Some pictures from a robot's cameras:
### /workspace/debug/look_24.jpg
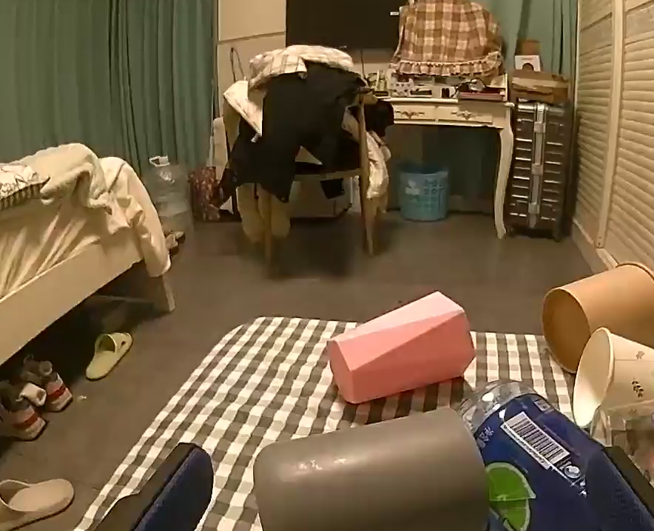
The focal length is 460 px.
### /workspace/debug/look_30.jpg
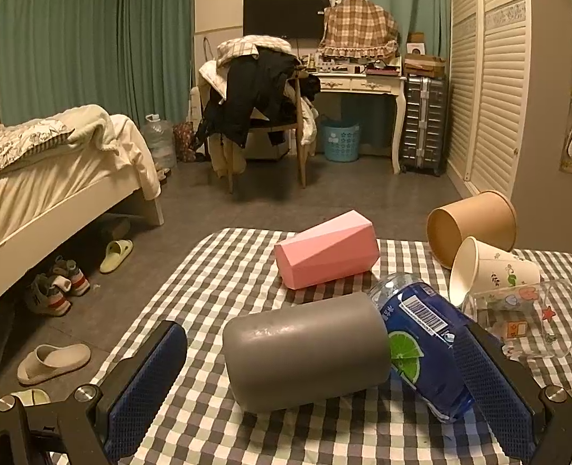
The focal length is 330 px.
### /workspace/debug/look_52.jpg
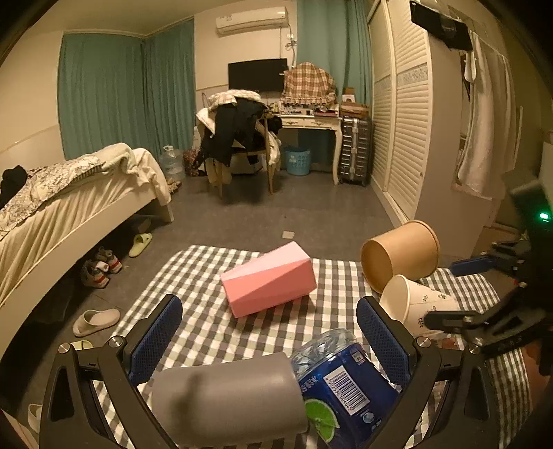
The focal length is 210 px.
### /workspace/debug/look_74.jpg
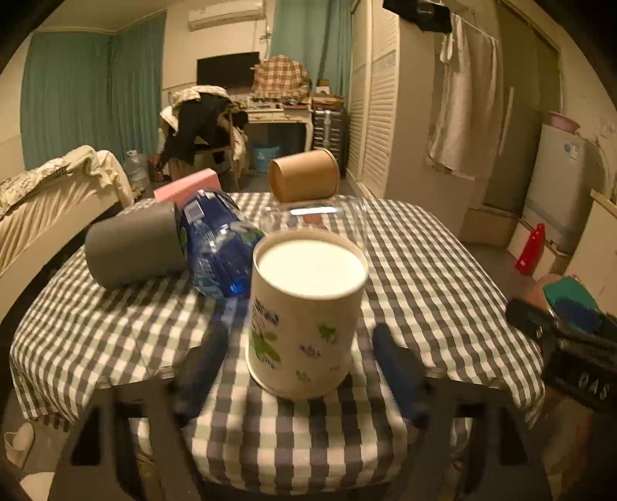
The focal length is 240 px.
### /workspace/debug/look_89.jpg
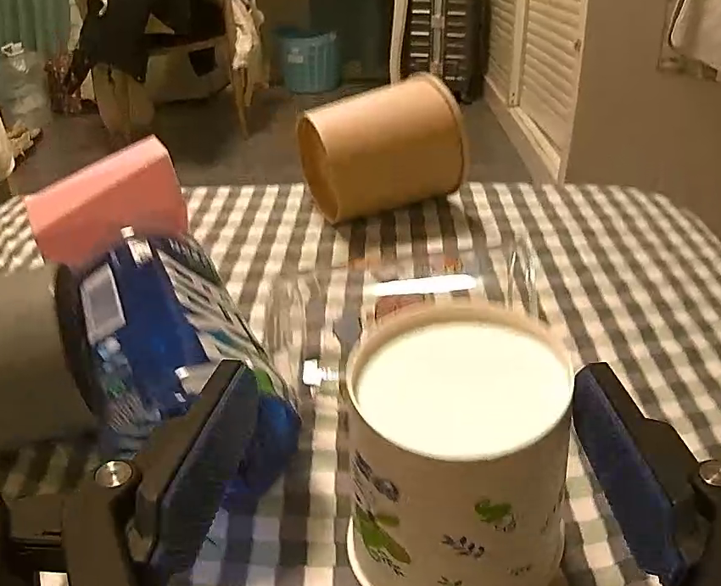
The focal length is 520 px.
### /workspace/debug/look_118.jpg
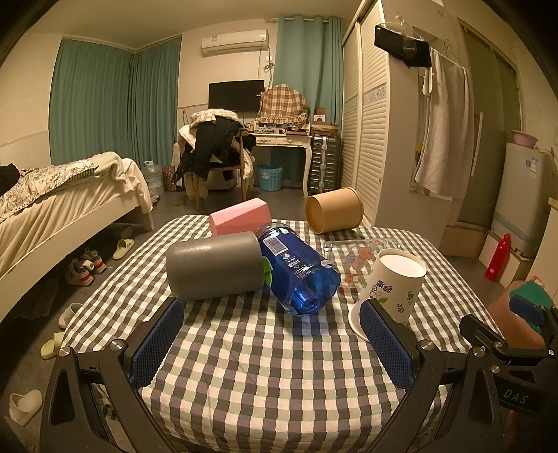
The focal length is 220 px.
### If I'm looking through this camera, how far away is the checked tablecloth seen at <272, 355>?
17.4cm

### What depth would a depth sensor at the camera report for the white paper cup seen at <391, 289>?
16.5cm

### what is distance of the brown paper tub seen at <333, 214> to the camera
37.2cm

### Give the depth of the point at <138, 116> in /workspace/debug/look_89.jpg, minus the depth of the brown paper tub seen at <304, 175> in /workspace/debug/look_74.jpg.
145.1cm

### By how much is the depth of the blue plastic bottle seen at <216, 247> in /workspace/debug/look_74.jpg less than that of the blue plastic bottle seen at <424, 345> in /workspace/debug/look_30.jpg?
2.6cm

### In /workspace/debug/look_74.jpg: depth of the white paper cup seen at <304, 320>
9.6cm

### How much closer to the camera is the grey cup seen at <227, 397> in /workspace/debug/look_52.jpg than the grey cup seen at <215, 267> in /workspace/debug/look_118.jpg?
11.1cm

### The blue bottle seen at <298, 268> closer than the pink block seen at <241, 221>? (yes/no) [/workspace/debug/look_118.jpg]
yes

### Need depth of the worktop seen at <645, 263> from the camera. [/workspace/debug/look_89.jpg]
28.9cm

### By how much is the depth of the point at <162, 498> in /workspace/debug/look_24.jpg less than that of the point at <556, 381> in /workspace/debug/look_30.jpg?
10.5cm

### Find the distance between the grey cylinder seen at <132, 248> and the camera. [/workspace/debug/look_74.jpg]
17.2cm

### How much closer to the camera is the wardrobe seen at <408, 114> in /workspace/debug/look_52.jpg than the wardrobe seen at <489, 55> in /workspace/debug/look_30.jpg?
24.5cm

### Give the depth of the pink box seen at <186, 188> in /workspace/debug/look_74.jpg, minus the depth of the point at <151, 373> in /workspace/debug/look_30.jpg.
20.9cm

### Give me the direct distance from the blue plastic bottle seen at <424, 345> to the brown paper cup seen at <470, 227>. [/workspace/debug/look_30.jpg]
18.7cm

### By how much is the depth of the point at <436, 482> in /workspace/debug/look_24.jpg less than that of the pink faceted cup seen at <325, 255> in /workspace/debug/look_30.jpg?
13.7cm

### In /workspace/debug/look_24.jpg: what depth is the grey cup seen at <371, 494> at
17.5cm

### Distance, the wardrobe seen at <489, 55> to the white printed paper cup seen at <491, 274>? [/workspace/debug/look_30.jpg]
170.4cm

